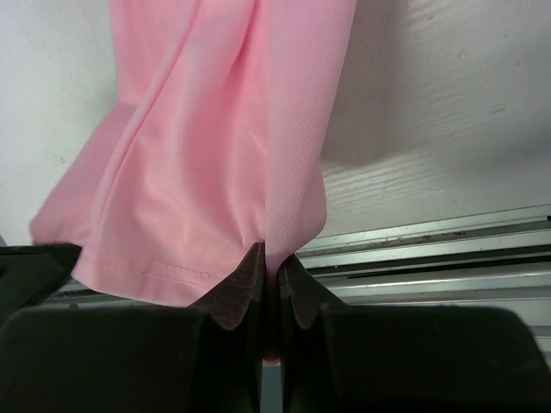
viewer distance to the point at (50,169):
15.5 inches.
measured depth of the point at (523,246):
7.8 inches.
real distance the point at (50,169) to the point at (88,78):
6.0 inches.
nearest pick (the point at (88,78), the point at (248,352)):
The point at (248,352).
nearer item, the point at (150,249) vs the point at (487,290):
The point at (150,249).
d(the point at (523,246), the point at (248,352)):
7.9 inches.
